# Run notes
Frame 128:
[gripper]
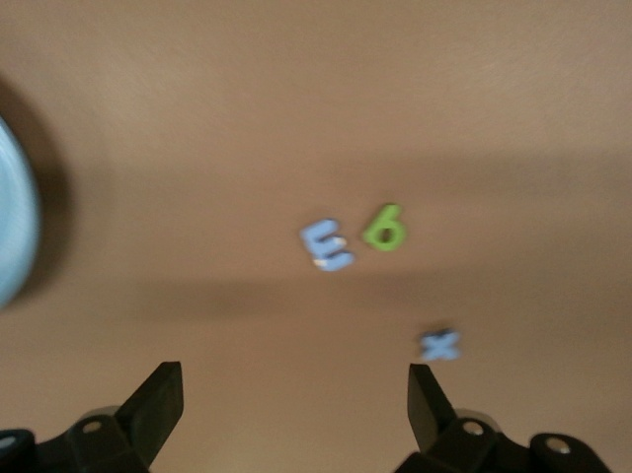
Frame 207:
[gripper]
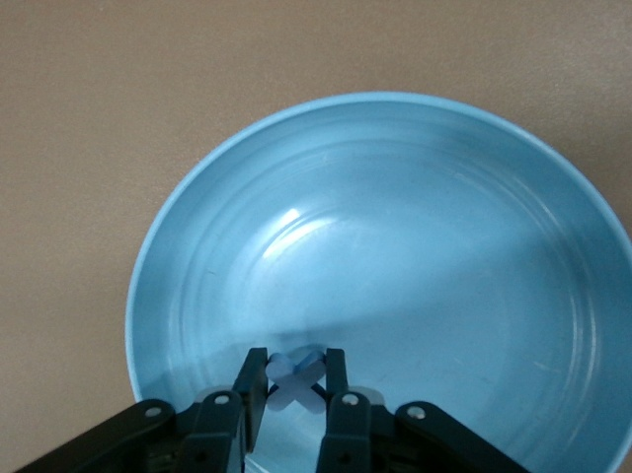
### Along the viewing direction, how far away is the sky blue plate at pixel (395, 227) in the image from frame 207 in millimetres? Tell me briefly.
Roughly 160 mm from the viewpoint.

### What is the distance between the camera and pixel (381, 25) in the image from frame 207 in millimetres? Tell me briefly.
Maybe 154 mm.

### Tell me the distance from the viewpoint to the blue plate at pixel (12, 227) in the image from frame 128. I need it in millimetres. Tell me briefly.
Roughly 271 mm.

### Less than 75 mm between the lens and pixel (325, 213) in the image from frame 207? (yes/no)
No

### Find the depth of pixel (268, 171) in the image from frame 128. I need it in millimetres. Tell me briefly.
The depth is 270 mm.

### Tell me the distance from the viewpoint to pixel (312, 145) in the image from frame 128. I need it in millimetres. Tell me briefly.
265 mm or so.

